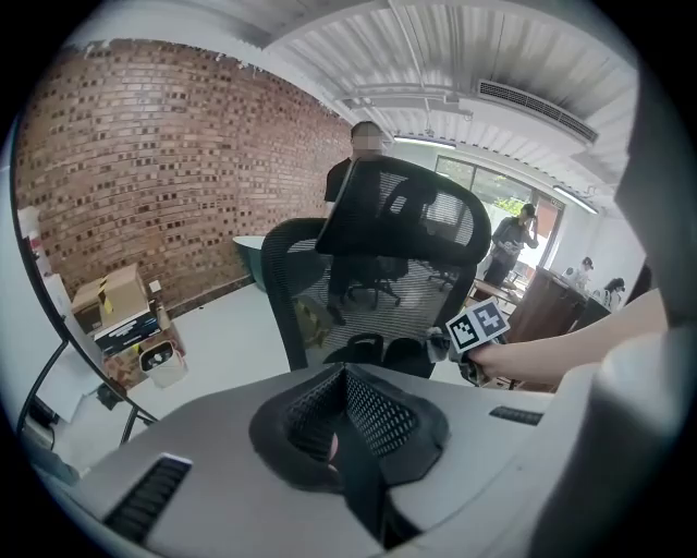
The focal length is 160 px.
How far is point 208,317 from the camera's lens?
46.57 inches

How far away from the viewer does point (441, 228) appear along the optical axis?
9.62 inches

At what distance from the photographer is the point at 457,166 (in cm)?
271.8

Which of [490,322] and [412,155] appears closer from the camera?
[490,322]

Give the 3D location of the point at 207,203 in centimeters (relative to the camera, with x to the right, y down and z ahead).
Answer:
(-119.0, -61.6, 106.5)

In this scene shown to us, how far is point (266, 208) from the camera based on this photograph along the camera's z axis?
1.603 m

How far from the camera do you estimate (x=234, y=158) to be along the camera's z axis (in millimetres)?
1095

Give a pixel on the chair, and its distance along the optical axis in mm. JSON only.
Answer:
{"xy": [387, 252], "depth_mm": 244}

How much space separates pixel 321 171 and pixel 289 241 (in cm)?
233.3

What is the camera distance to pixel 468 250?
0.874ft

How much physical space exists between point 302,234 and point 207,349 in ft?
4.404

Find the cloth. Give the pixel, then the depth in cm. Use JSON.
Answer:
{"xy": [441, 344], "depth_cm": 33.8}

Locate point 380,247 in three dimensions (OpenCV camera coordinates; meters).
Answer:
(0.047, -0.042, 0.237)

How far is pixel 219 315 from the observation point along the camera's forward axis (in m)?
1.240

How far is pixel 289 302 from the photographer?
0.273 m

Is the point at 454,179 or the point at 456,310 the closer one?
the point at 456,310

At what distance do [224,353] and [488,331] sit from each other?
142.9cm

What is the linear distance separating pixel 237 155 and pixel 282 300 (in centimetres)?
165.2

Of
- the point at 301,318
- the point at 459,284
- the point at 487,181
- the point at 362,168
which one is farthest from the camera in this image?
the point at 487,181
